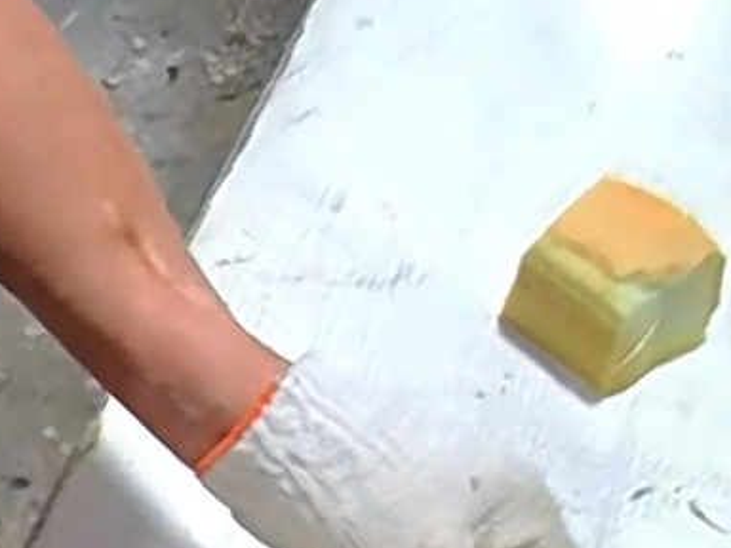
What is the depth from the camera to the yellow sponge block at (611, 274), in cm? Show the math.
Edges: (683, 209), (555, 367)
Actual size across the line of sight ≈ 8.4 cm
Size in pixels = √((683 − 555)² + (367 − 209)²) = 203 px
Focal length ≈ 1270 px
Distance = focal length × actual size / size in pixels = 1270 × 8.4 / 203 = 52.6 cm
